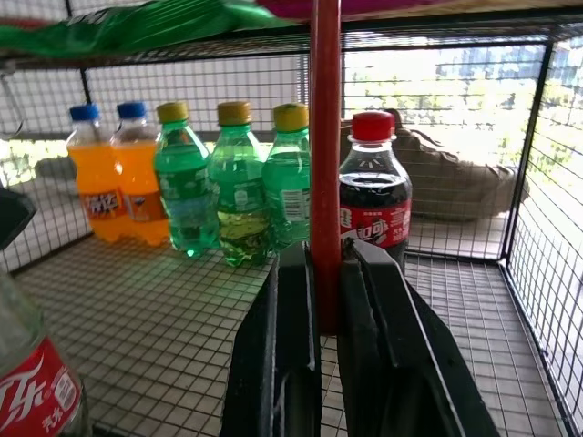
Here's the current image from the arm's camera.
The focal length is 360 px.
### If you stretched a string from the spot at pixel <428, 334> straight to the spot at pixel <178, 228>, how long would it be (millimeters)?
343 millimeters or so.

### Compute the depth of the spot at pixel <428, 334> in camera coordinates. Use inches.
Its depth is about 2.5 inches.

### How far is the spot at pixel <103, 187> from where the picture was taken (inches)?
It's 15.7 inches away.

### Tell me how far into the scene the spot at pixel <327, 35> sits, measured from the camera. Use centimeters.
It's roughly 7.7 centimeters from the lens.

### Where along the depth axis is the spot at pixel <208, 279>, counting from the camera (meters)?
About 0.347 meters from the camera.

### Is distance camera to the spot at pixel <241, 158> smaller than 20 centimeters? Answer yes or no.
no

